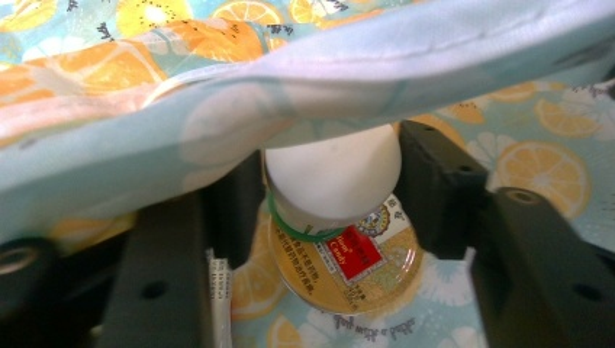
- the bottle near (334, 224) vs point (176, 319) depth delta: 39 millimetres
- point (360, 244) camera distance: 138 millimetres
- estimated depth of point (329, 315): 148 millimetres
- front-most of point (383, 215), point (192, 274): Point (192, 274)
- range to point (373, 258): 136 millimetres
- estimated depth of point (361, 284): 132 millimetres
